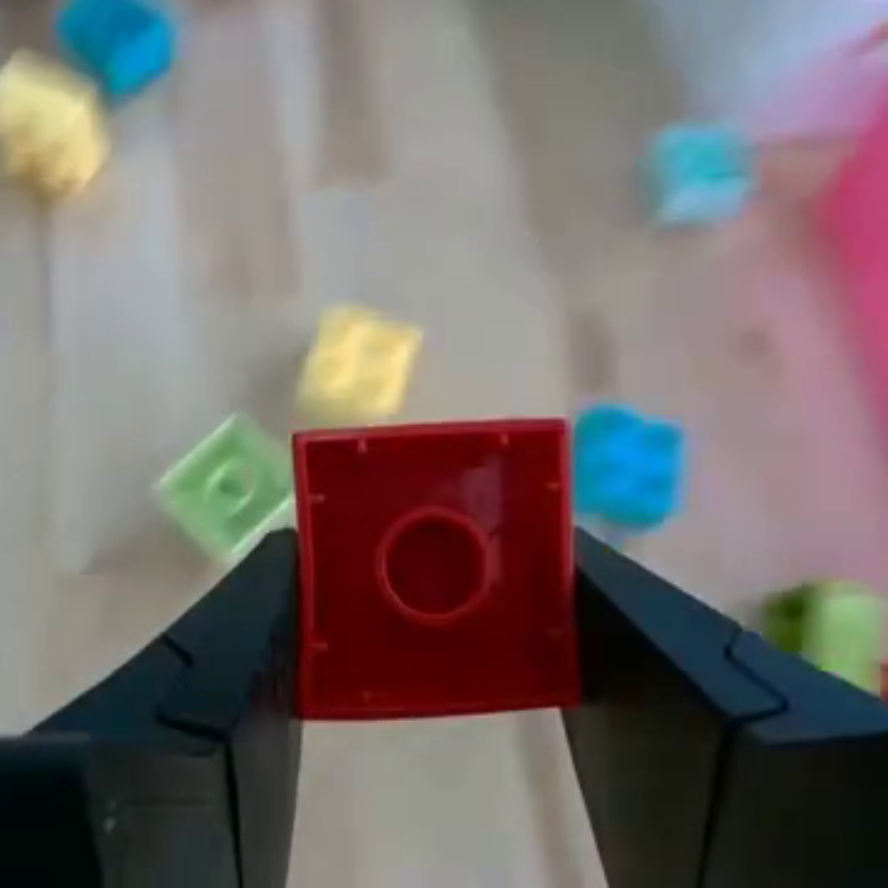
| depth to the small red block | 9 cm |
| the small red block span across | 3 cm |
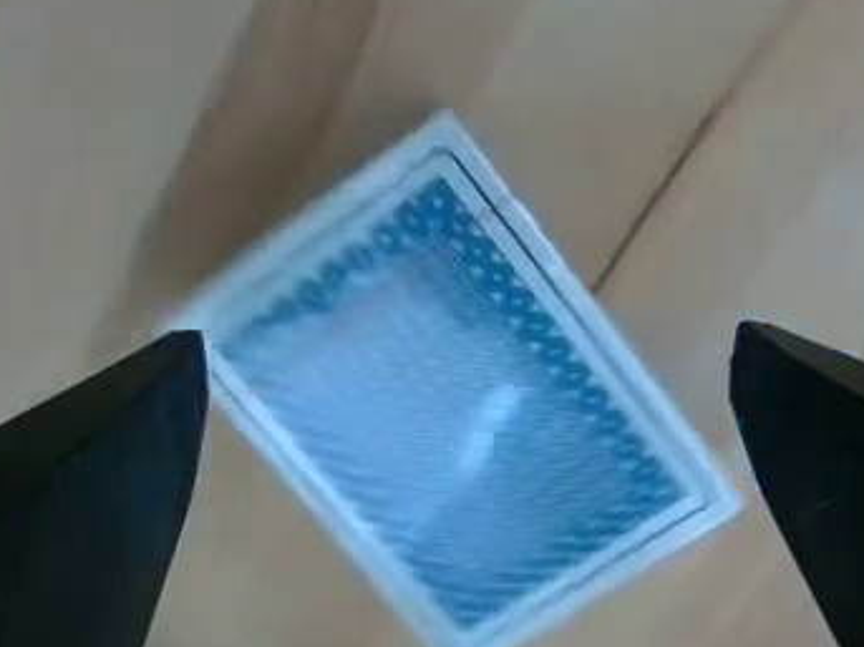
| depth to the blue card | 15 cm |
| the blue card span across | 9 cm |
